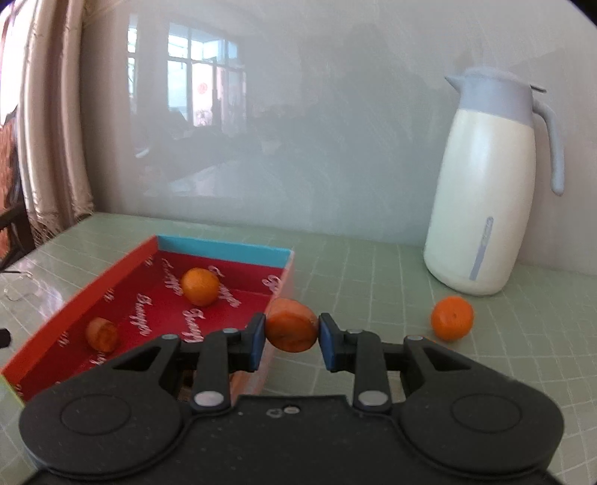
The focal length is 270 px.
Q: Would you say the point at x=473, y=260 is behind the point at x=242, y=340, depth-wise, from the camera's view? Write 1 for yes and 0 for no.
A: 1
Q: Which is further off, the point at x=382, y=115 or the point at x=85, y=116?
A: Of the point at x=382, y=115 and the point at x=85, y=116, the camera is farther from the point at x=85, y=116.
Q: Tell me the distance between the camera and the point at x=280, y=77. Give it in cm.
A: The point at x=280, y=77 appears at a camera distance of 36.3 cm.
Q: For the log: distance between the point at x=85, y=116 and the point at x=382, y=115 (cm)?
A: In the real scene, the point at x=85, y=116 and the point at x=382, y=115 are separated by 68.1 cm, point to point.
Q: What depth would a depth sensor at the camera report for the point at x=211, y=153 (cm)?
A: In this image, the depth of the point at x=211, y=153 is roughly 45.2 cm.
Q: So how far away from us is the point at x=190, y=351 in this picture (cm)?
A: The point at x=190, y=351 lies at roughly 8.3 cm from the camera.
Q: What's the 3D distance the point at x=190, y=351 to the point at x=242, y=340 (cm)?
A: The 3D distance between the point at x=190, y=351 and the point at x=242, y=340 comes to 2.1 cm.
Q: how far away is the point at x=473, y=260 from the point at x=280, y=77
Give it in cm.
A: The straight-line distance between the point at x=280, y=77 and the point at x=473, y=260 is 36.7 cm.
